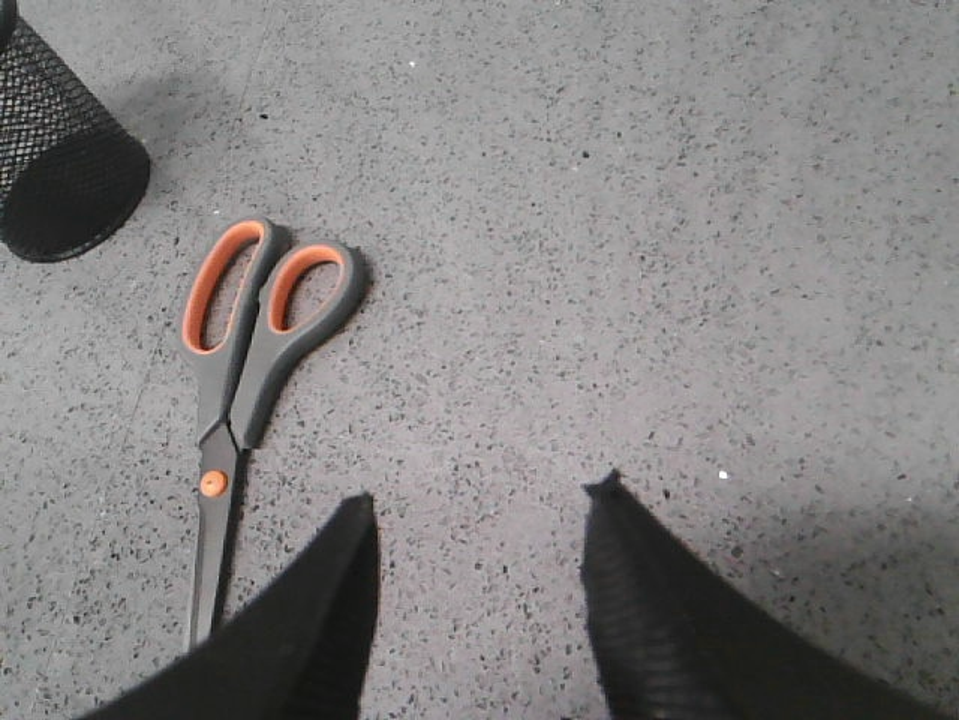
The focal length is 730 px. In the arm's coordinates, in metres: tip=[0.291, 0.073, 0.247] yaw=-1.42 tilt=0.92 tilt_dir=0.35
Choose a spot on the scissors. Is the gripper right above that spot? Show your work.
Scissors: pixel (241, 371)
Where the gripper would land: (599, 655)
Gap right in the picture ≈ -0.130 m
Gap up in the picture ≈ 0.113 m
Picture right, in the arm's axes = (cos(yaw), sin(yaw)) = (cos(-1.42), sin(-1.42)) = (0.150, -0.989)
Picture up, in the arm's axes = (-sin(yaw), cos(yaw)) = (0.989, 0.150)
Move = gap right × picture right + gap up × picture up = -0.130 × (0.150, -0.989) + 0.113 × (0.989, 0.150) = (0.092, 0.146) m
Goal = tip + move = (0.291, 0.073) + (0.092, 0.146) = (0.383, 0.219) m
Length of the move = √(0.092² + 0.146²) = 0.173 m
Lined up (within 0.02 m)? 0.173 ≥ 0.02, so no
